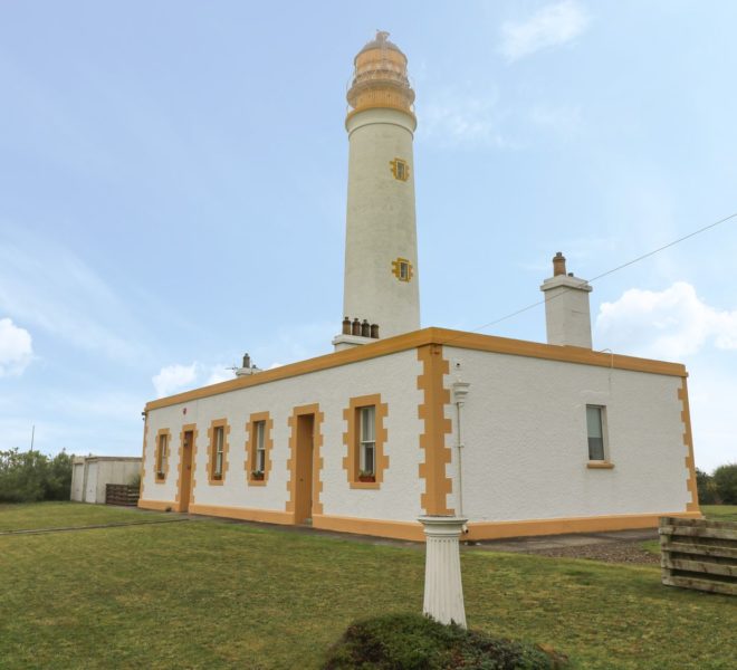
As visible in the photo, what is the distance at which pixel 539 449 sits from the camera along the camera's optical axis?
42.5 ft

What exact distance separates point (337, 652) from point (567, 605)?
287cm

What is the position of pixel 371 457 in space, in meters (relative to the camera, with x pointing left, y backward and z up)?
(-0.06, -13.40, -2.55)

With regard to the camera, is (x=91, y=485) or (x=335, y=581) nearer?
(x=335, y=581)

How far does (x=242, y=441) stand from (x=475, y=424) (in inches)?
319

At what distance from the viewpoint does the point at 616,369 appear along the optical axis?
14.9 metres

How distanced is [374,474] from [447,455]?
2.08 metres

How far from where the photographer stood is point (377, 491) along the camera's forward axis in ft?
42.0

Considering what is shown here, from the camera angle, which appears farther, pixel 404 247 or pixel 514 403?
pixel 404 247

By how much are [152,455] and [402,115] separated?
612 inches

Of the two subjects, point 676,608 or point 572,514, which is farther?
point 572,514

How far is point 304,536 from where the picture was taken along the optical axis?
40.8 ft

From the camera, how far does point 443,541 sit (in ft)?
16.4

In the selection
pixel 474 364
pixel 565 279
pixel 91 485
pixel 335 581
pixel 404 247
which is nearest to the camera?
pixel 335 581

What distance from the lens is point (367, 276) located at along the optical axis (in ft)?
69.5

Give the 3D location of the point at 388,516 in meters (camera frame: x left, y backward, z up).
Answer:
(-0.38, -12.48, -3.52)

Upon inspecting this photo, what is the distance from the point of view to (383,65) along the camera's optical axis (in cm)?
2438

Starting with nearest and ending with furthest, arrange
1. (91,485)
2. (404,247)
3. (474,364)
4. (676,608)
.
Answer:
1. (676,608)
2. (474,364)
3. (404,247)
4. (91,485)

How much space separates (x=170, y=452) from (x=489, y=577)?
1723cm

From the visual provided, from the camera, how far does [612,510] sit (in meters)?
13.9

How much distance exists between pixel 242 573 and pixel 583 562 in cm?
459

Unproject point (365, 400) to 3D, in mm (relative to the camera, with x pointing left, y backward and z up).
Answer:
(58, -13406, -1361)

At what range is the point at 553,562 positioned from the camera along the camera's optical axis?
8.73 meters
